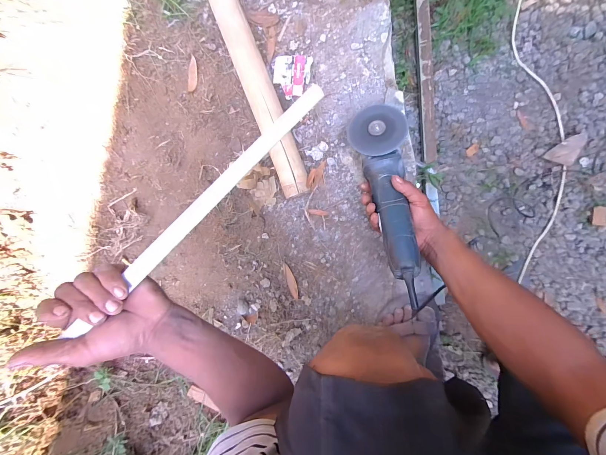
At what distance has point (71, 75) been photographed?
569 millimetres

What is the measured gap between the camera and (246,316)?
0.621m

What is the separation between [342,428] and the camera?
16.6 cm

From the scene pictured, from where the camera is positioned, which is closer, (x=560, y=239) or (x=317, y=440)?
(x=317, y=440)

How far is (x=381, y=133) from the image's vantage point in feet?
1.565

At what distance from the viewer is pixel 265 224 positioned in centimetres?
59.6

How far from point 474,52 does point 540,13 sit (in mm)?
230

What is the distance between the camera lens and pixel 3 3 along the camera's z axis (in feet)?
1.553

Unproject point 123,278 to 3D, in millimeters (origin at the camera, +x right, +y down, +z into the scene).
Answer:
(-190, 54, 298)

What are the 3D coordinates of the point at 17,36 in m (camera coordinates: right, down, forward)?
(-0.498, -0.334, 0.492)

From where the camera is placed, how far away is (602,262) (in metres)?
0.908

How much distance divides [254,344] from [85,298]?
0.390 m

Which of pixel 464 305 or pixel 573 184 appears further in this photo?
pixel 573 184

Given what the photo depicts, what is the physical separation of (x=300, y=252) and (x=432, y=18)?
93.1 cm

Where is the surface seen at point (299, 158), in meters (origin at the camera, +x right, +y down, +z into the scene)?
(-0.007, -0.132, 0.540)

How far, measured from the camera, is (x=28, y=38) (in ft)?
1.657

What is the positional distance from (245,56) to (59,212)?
1.555ft

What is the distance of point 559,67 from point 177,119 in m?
1.156

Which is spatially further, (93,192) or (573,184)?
(573,184)

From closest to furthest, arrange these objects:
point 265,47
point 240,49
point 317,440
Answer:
point 317,440, point 240,49, point 265,47

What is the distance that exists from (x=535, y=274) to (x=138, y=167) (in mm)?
1221

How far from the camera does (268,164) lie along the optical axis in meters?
0.582

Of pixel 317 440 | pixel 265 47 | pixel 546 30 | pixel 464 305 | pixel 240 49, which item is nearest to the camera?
pixel 317 440
